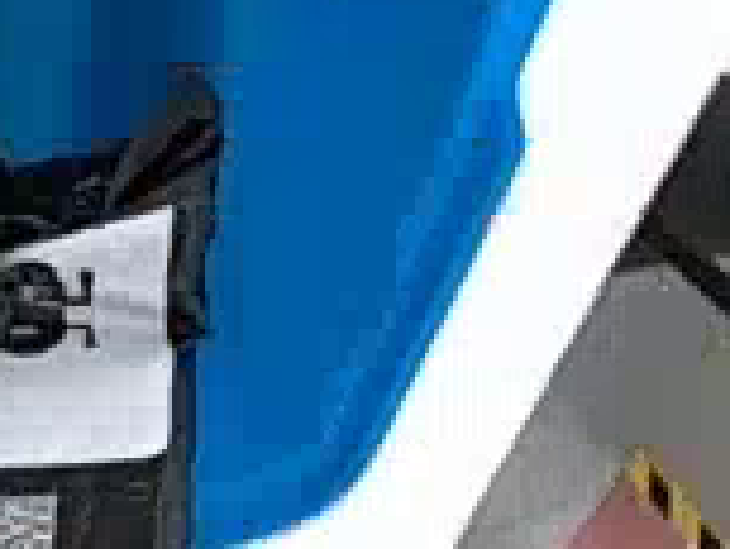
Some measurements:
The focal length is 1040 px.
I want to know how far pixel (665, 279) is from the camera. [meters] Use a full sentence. Measured from the camera, pixel (665, 279) is 2.196 meters away.
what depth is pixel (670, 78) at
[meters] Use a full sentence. Along the camera's viewing axis, pixel (670, 78) is 0.357 meters out.
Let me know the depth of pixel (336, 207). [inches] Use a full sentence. The range from the camera to pixel (336, 207) is 9.3 inches.
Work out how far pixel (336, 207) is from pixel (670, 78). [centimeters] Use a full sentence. The straight-line distance between pixel (336, 207) and pixel (670, 78) is 17.3 centimeters.
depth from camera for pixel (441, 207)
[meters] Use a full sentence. The camera sees pixel (441, 207) at a depth of 0.221 meters.
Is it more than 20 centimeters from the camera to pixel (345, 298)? yes
